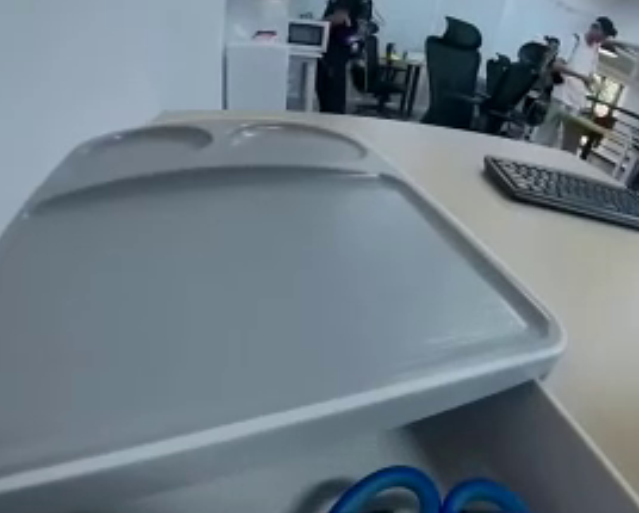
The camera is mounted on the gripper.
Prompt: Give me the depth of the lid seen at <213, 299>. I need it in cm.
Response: approx. 10.8 cm

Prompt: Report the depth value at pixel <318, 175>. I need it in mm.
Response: approx. 196 mm

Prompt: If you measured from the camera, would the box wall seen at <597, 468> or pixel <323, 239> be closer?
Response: the box wall seen at <597, 468>

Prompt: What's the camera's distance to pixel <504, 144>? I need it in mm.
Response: approx. 747 mm

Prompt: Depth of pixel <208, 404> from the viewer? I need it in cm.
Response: approx. 7.6 cm

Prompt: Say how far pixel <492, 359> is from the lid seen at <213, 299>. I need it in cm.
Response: approx. 8.2 cm

